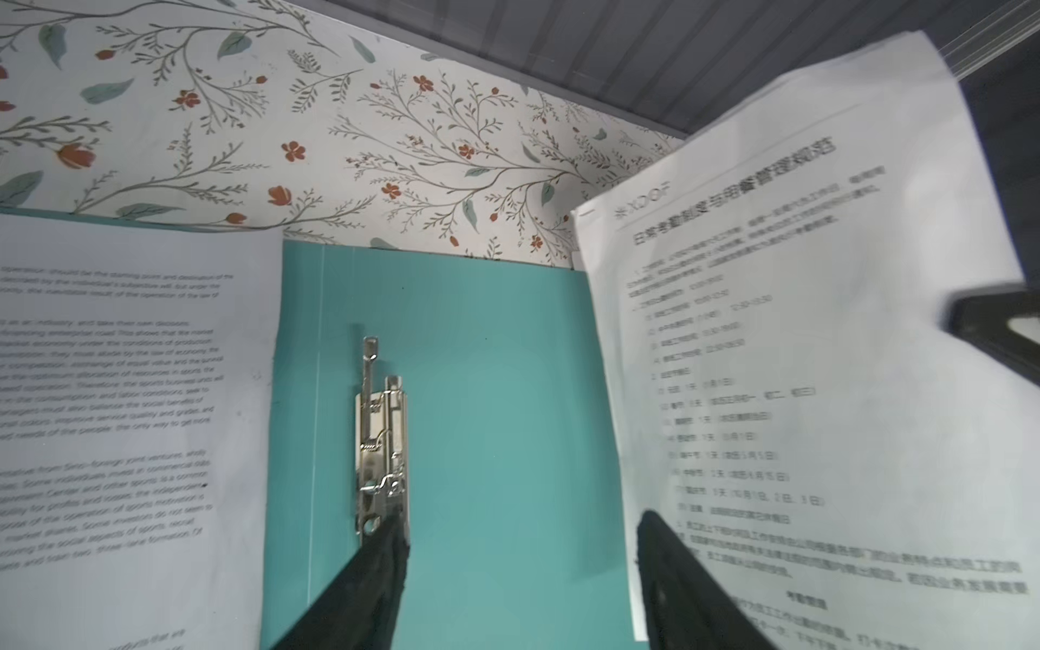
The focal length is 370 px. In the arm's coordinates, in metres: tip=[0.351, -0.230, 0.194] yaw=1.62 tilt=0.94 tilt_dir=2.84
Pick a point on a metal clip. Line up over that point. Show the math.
Metal clip: pixel (381, 421)
Going straight down, the gripper lands at: (404, 508)
Error right in the image ≈ -0.022 m
Error up in the image ≈ 0.051 m
Image right, in the arm's axes = (cos(yaw), sin(yaw)) = (cos(1.62), sin(1.62)) = (-0.049, 0.999)
Image up, in the arm's axes = (-sin(yaw), cos(yaw)) = (-0.999, -0.049)
Move = error right · image right + error up · image up = -0.022 · (-0.049, 0.999) + 0.051 · (-0.999, -0.049) = (-0.050, -0.024) m
New position = tip + move = (0.351, -0.230) + (-0.050, -0.024) = (0.301, -0.254) m
Length of the move = √((-0.050)² + (-0.024)²) = 0.055 m
Lined up to begin with (within 0.02 m)? 0.055 ≥ 0.02, so no
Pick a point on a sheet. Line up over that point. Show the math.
Sheet: pixel (829, 443)
Going straight down, the gripper lands at: (404, 508)
Error right in the image ≈ 0.176 m
Error up in the image ≈ 0.028 m
Image right, in the arm's axes = (cos(yaw), sin(yaw)) = (cos(1.62), sin(1.62)) = (-0.049, 0.999)
Image up, in the arm's axes = (-sin(yaw), cos(yaw)) = (-0.999, -0.049)
Move = error right · image right + error up · image up = 0.176 · (-0.049, 0.999) + 0.028 · (-0.999, -0.049) = (-0.037, 0.174) m
New position = tip + move = (0.351, -0.230) + (-0.037, 0.174) = (0.314, -0.056) m
Length of the move = √((-0.037)² + 0.174²) = 0.178 m
Lined up to begin with (within 0.02 m)? 0.178 ≥ 0.02, so no
